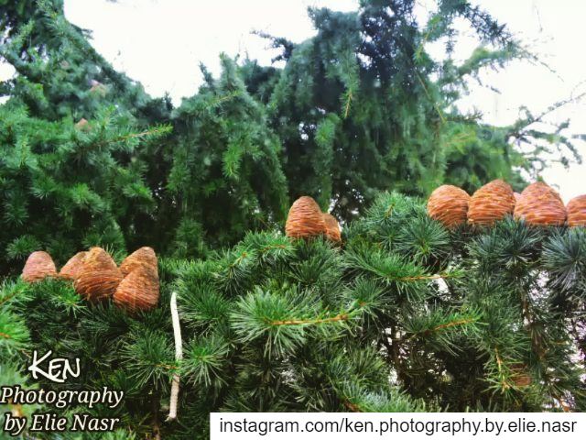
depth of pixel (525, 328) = 86.9cm.
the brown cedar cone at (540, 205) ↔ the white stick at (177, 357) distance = 47.2cm.
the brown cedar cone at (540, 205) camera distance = 90.1cm.
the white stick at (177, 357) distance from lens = 80.3cm.
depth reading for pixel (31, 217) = 120.2cm.
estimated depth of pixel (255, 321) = 72.5cm.
